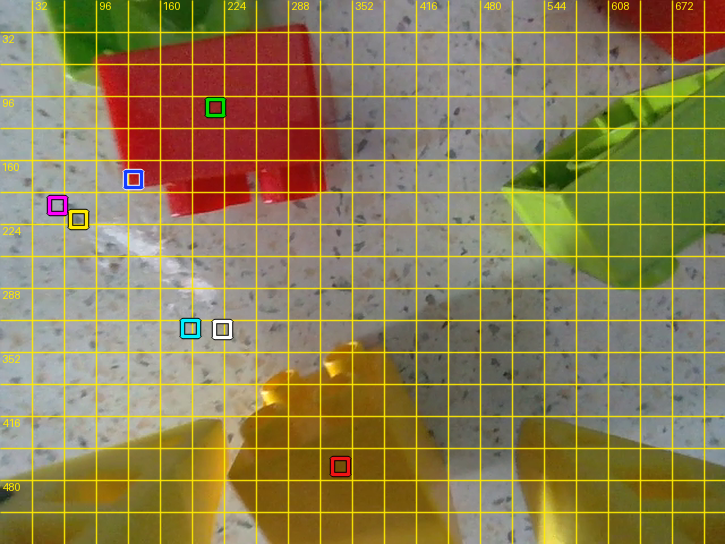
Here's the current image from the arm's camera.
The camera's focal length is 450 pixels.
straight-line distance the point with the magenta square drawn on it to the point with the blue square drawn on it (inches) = 2
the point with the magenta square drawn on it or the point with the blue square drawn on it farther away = point with the magenta square drawn on it
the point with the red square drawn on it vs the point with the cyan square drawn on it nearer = point with the red square drawn on it
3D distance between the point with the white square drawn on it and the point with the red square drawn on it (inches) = 2
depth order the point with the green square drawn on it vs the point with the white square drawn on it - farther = point with the white square drawn on it
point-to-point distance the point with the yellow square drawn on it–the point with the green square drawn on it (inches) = 2
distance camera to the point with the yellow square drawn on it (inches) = 4
